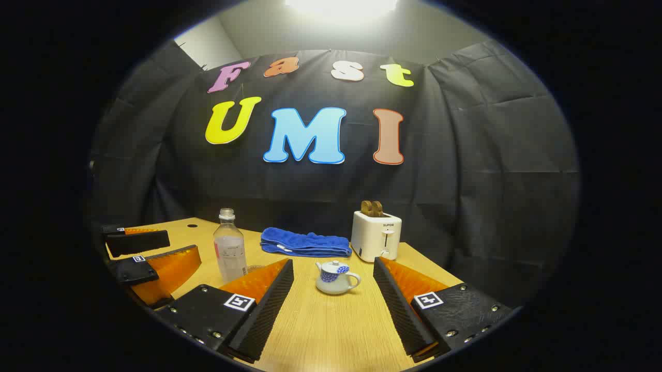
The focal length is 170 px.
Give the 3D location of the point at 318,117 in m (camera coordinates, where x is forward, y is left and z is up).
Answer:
(0.666, 0.054, 0.365)

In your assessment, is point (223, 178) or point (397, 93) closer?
point (223, 178)

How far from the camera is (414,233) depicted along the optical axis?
0.672 meters

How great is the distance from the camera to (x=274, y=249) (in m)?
0.487

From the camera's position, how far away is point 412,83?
28.18 inches

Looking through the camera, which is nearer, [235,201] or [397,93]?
[235,201]

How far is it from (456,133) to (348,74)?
0.673 metres

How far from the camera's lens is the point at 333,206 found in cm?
67.1

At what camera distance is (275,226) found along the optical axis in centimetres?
66.7

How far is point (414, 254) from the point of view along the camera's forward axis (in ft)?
1.653

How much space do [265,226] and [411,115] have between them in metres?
0.938

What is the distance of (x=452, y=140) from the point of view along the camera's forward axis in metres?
0.600

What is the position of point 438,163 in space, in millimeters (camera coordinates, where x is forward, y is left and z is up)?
(650, -502, 142)

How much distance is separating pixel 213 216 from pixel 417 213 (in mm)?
968

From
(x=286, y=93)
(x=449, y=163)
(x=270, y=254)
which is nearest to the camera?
(x=270, y=254)

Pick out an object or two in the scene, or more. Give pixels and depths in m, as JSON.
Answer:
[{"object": "lidded teapot", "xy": [336, 278], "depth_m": 0.287}]

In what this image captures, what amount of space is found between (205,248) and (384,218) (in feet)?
1.935

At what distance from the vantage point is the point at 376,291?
30.2 centimetres
